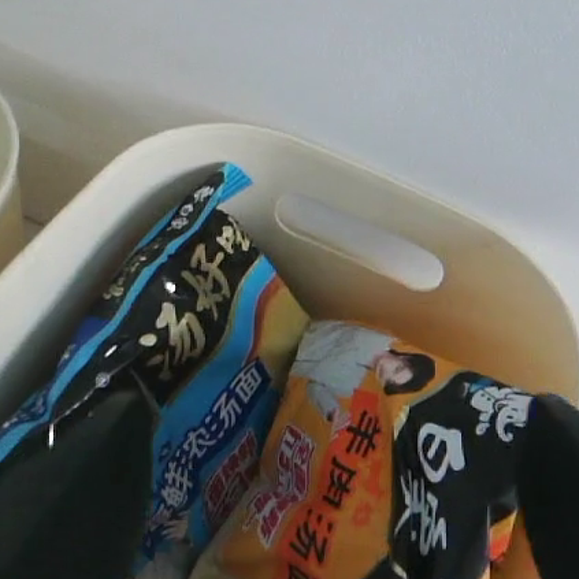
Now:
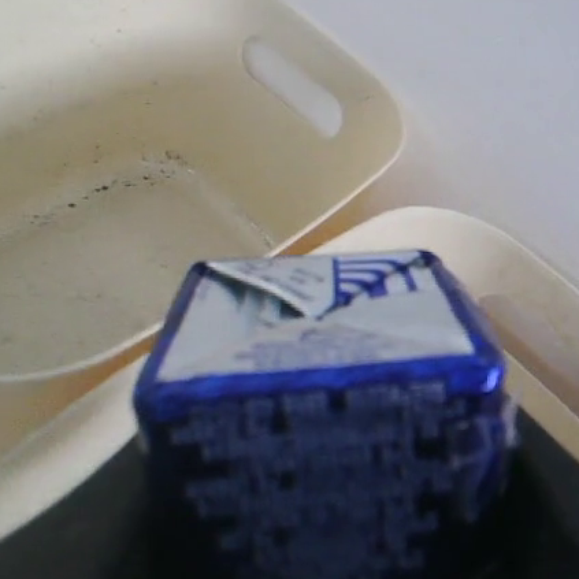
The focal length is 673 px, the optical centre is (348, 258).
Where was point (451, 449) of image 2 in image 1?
moved
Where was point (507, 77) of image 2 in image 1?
out of view
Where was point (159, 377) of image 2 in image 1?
moved
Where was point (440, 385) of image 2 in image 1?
moved
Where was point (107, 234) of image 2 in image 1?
out of view
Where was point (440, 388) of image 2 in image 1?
moved
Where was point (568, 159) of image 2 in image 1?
out of view
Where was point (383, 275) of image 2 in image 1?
moved
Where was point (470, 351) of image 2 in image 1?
moved
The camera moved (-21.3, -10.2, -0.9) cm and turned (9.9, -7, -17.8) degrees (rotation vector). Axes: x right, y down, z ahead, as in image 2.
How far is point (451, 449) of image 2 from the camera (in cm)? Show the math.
Match in image 1: it moved, so can't triangulate
Depth ~ 8.0 cm
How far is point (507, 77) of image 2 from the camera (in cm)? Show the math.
Match in image 1: out of view, so can't triangulate
Depth ~ 30.3 cm
